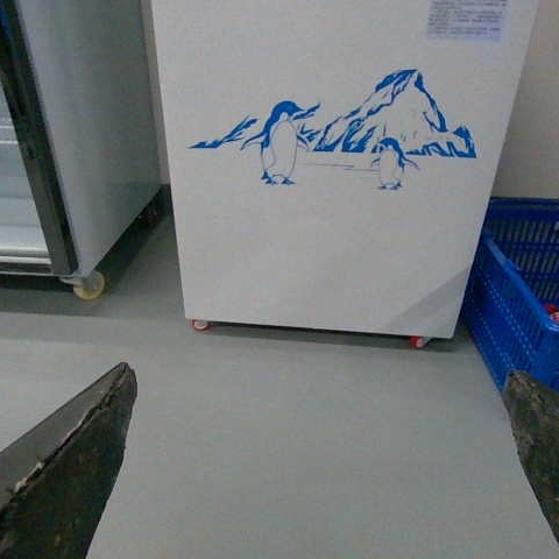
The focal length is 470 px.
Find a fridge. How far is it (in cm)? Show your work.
Location: (337, 128)
Opposite edges: (170, 172), (495, 172)
Apparent size = 495 - 170 = 325 px
True size ≈ 49.4 cm
Depth = focal length × true size / apparent size = 470 × 49.4 / 325 = 71.4 cm
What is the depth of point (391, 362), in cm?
86.9
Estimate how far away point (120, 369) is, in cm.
9.4
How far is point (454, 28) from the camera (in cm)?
57.8
